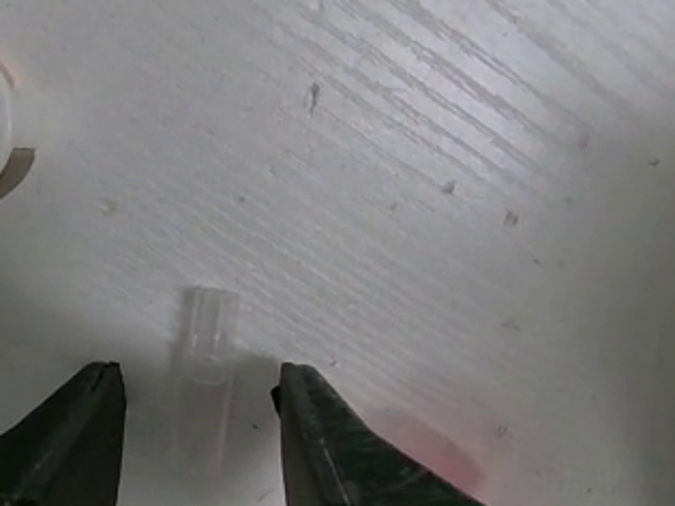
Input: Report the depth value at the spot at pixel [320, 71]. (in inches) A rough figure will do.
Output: 6 inches
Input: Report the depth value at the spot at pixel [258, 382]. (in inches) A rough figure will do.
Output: 6 inches
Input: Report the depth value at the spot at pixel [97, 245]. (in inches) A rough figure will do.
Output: 6 inches
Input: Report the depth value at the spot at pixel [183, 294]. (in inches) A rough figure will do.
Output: 6 inches
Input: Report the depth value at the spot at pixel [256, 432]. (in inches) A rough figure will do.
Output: 6 inches
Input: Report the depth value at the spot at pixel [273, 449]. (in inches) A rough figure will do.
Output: 6 inches
